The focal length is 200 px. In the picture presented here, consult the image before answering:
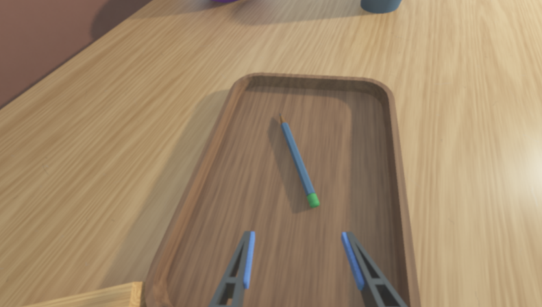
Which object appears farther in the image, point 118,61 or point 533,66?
point 118,61

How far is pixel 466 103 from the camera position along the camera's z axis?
194mm

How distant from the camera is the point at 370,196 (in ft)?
0.519

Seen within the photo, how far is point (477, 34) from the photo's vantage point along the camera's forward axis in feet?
0.799

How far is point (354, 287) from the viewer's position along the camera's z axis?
0.428ft

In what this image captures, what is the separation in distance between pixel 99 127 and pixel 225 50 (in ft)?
0.612

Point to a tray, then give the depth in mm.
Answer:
(277,204), 164 mm

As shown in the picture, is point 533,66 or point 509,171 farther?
point 533,66

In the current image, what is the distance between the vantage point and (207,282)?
5.63 inches

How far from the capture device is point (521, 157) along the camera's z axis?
16.1 cm

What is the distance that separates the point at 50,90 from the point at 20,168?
0.432ft

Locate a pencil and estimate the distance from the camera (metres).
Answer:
(299, 164), 0.172 metres

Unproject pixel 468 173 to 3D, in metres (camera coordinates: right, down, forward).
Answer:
(0.160, 0.016, 0.160)

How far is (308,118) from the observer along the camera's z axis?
0.206m

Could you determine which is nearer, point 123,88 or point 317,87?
point 317,87

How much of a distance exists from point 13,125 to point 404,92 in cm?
46.8

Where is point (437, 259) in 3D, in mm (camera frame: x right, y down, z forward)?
(112, 71, 134)

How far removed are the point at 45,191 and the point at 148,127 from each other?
0.109 metres

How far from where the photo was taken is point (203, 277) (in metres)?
0.145
